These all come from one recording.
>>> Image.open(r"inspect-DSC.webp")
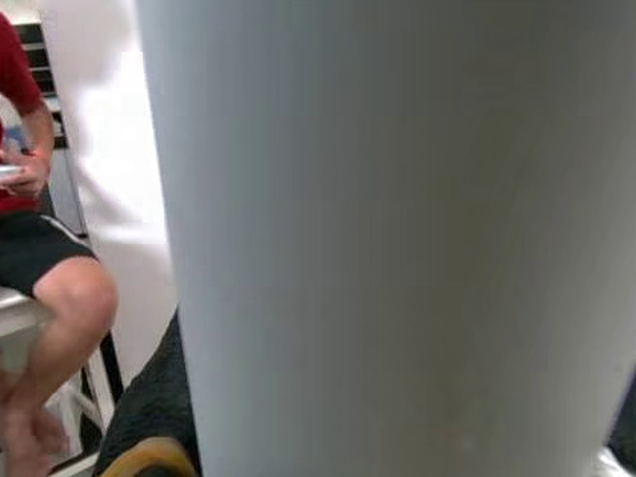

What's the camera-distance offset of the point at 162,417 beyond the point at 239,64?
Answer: Approx. 2.7 cm.
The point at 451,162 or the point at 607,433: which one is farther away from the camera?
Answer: The point at 607,433.
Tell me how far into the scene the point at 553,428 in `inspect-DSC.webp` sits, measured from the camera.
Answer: Approx. 6.2 cm.
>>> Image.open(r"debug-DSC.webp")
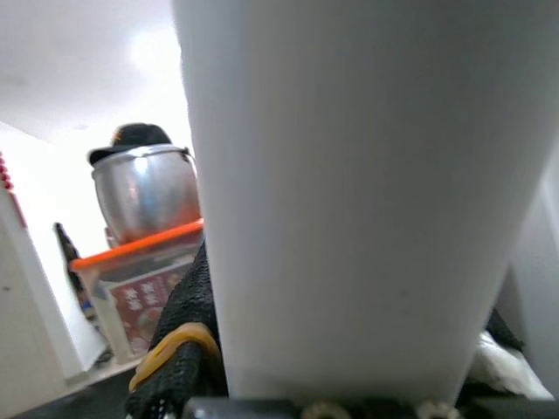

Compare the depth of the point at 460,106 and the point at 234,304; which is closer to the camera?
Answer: The point at 460,106.
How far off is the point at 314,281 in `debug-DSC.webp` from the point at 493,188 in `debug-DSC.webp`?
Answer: Approx. 2.7 cm.
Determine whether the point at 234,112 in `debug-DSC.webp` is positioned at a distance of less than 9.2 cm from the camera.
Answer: Yes.
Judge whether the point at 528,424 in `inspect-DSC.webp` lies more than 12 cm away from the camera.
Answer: No.
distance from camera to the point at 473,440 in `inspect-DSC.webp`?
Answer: Approx. 6.1 cm.
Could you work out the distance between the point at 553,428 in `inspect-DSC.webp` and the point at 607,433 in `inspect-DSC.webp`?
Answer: Approx. 1.2 cm.
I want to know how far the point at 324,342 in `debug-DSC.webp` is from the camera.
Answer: Approx. 5.7 cm.
